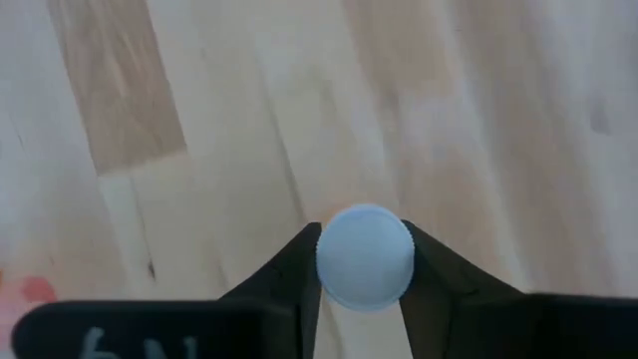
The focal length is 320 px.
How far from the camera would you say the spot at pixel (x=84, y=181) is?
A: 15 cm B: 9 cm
A
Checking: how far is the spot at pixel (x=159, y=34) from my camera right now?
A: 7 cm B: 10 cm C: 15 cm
C
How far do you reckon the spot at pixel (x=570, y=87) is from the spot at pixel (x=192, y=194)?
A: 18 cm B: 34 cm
A
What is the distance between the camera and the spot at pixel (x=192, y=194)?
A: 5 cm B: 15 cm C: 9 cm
B
